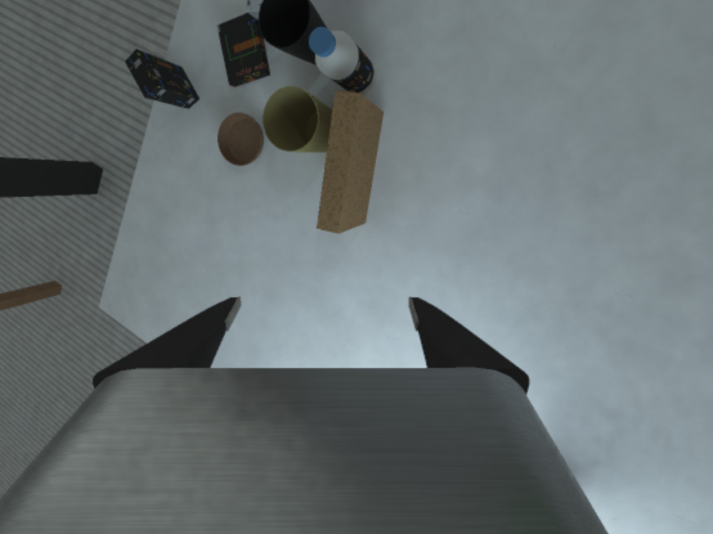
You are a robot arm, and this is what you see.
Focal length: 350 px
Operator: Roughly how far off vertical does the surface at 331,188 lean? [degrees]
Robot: 90 degrees.
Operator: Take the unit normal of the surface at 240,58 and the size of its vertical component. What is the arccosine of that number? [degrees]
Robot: 0 degrees.
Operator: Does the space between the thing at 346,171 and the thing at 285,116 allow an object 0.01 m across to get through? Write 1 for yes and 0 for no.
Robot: 1
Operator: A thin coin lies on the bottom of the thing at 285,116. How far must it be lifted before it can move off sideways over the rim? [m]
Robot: 0.12 m.
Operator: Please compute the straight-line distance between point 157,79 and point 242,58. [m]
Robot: 0.14 m.
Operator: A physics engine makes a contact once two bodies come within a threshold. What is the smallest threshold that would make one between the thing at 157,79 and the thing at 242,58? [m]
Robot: 0.08 m.
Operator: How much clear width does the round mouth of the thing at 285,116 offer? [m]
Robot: 0.08 m.
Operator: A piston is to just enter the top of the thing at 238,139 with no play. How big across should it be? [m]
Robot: 0.09 m.
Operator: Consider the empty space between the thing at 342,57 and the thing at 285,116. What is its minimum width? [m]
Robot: 0.03 m.
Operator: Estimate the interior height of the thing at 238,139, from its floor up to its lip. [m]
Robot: 0.02 m.
